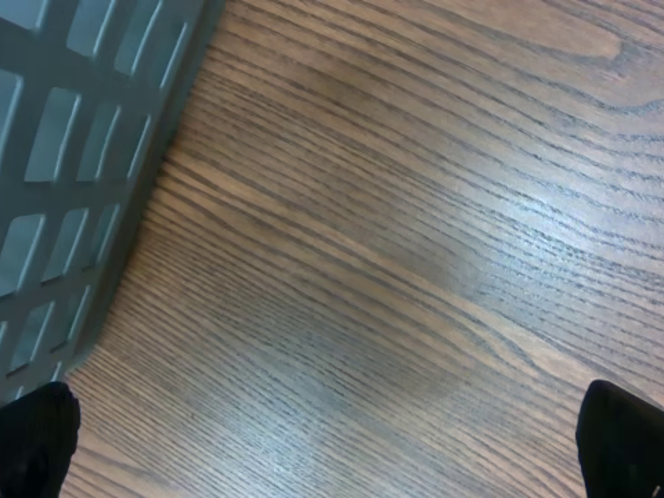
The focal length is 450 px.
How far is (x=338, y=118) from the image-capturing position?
0.205 m

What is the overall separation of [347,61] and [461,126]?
0.191 feet

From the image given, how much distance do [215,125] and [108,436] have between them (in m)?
0.176

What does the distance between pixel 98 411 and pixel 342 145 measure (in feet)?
0.629

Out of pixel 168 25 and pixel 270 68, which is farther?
pixel 270 68

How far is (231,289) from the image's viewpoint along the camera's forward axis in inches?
8.67

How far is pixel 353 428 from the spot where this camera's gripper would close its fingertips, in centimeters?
13.4

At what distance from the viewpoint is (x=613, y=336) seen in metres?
0.197

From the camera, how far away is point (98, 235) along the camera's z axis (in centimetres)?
17.1

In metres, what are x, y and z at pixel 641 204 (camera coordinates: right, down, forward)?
(0.129, -0.019, 0.190)

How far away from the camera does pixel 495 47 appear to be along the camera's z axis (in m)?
0.193

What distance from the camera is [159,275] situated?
0.739ft

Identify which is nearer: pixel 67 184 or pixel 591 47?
pixel 67 184

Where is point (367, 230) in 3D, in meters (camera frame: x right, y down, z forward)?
(0.016, -0.009, 0.208)

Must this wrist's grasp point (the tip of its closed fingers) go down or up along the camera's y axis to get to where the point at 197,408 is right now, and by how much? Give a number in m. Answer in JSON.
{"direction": "down", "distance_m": 0.049}

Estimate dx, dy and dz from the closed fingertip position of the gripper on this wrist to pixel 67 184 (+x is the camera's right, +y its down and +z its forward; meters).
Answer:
(-0.078, -0.054, 0.040)

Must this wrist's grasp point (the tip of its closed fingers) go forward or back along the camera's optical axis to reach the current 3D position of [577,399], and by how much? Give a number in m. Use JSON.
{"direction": "back", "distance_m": 0.023}

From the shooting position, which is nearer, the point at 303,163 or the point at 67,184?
the point at 67,184

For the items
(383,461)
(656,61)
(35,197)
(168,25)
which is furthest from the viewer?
(383,461)

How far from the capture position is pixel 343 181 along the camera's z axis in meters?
0.207

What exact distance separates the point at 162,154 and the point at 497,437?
0.206m

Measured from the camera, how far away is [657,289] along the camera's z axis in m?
0.192

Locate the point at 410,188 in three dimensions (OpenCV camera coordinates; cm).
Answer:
(3.5, -2.7, 20.3)

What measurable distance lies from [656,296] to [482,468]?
0.353 ft

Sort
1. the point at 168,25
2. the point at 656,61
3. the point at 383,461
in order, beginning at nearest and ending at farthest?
the point at 168,25 → the point at 656,61 → the point at 383,461

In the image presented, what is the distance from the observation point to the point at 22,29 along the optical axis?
97mm

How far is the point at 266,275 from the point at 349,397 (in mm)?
71
